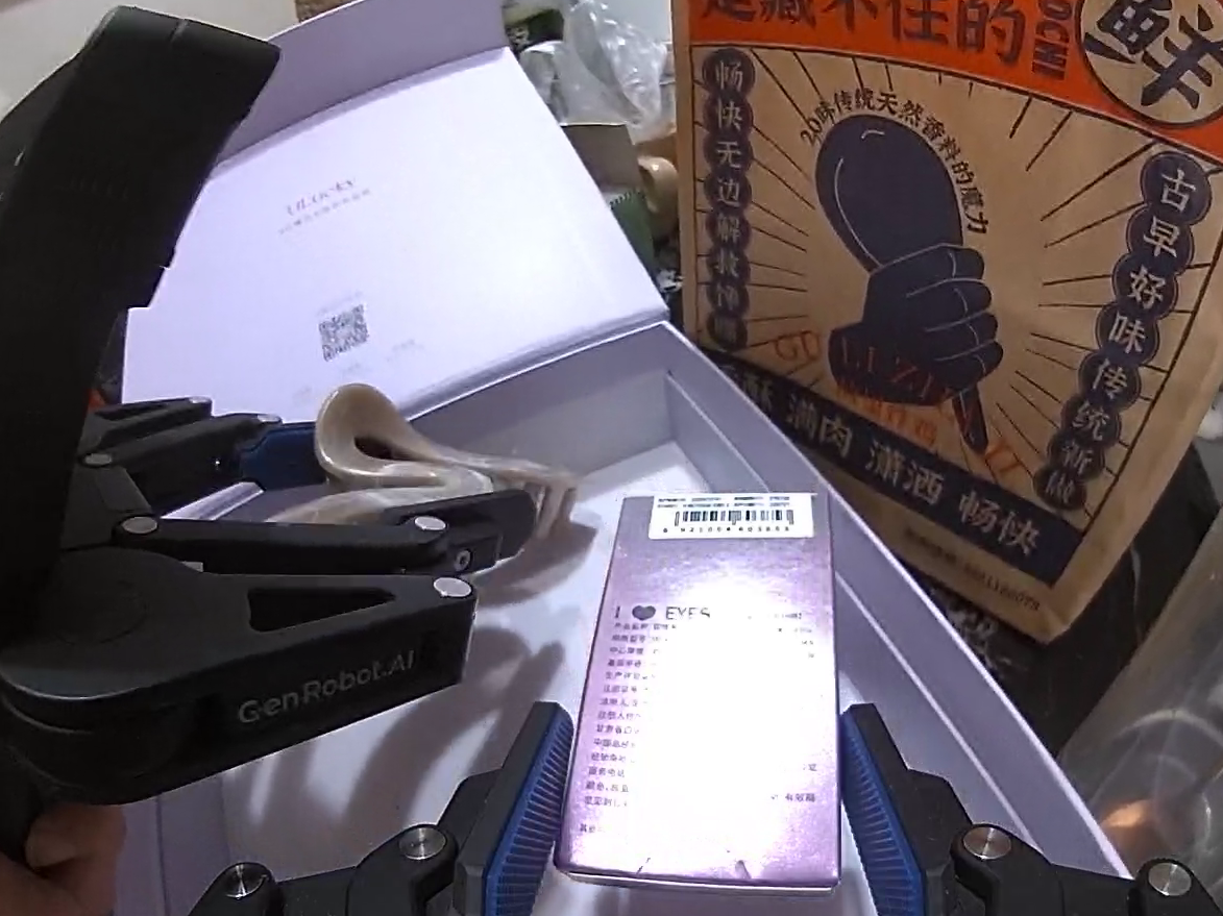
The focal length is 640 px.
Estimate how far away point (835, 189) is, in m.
0.143
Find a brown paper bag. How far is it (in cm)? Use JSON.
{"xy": [993, 97], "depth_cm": 10.0}
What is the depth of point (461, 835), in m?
0.080
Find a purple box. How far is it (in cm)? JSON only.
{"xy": [704, 774], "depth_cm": 10.9}
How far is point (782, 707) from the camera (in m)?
0.116
